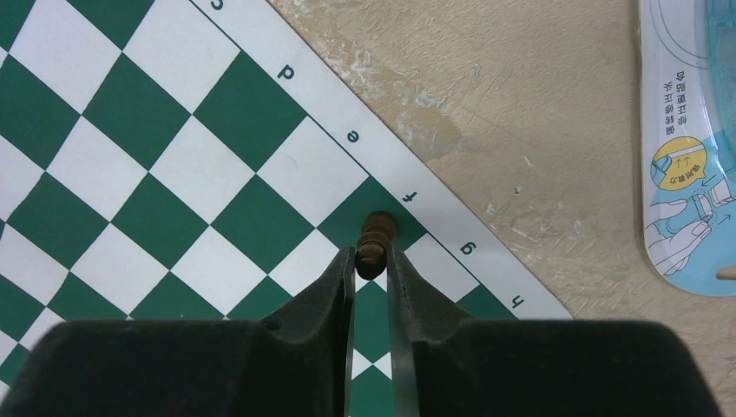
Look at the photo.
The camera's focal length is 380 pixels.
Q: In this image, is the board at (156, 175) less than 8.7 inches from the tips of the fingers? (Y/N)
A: Y
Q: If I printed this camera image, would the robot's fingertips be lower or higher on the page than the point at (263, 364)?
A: higher
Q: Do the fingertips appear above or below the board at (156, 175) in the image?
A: below
